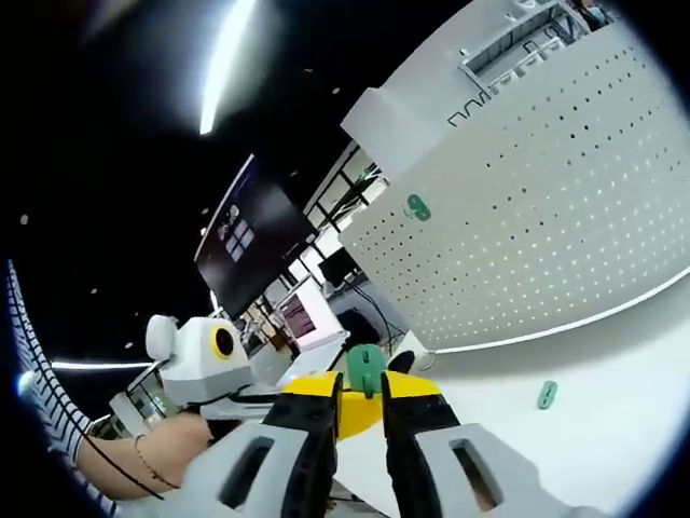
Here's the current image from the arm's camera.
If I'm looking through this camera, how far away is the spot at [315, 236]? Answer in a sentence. The spot at [315, 236] has a depth from the camera of 62.6 centimetres.
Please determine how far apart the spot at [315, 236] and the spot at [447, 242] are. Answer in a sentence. The vector from the spot at [315, 236] to the spot at [447, 242] has a length of 38.7 centimetres.
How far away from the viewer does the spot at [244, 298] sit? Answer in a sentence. In this image, the depth of the spot at [244, 298] is roughly 80.2 centimetres.
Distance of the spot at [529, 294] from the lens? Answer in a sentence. From where the picture was taken, the spot at [529, 294] is about 29.0 centimetres away.
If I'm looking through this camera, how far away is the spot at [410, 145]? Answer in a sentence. The range from the camera to the spot at [410, 145] is 253.3 centimetres.
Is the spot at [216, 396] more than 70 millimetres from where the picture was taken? Yes
